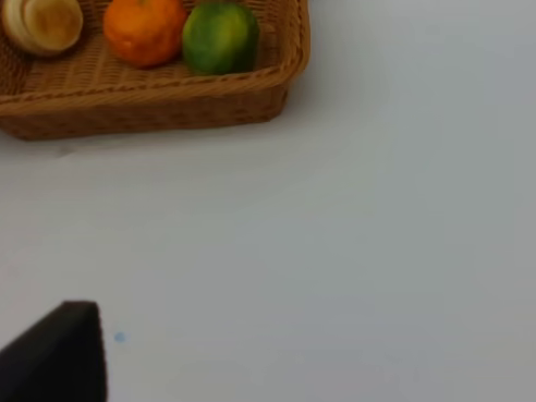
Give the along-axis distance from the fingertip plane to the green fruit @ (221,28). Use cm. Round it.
44
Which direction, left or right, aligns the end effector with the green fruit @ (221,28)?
left
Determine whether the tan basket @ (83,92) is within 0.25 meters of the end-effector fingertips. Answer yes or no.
No.
